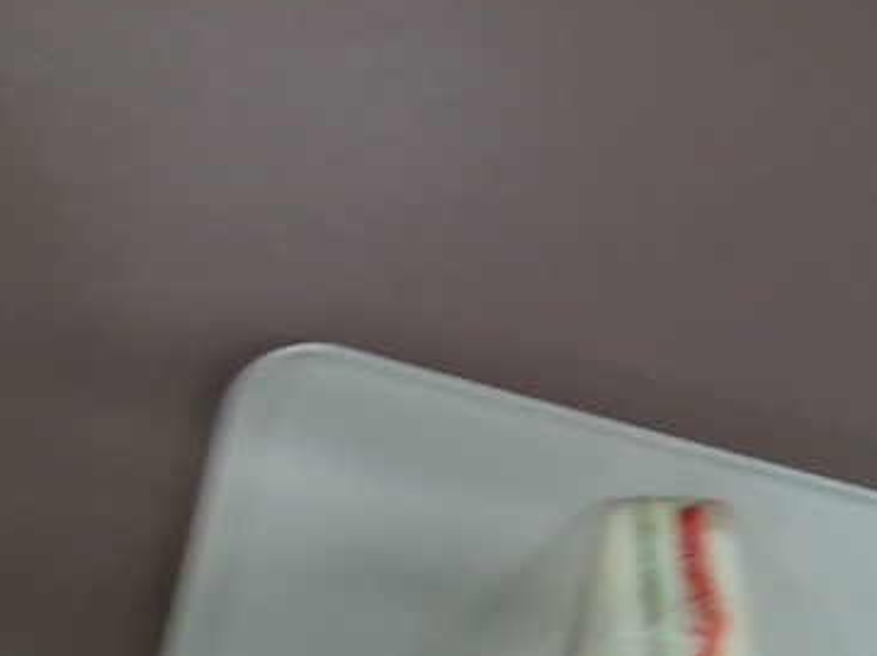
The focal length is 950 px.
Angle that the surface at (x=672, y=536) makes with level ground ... 10 deg
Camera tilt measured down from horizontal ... 82 deg
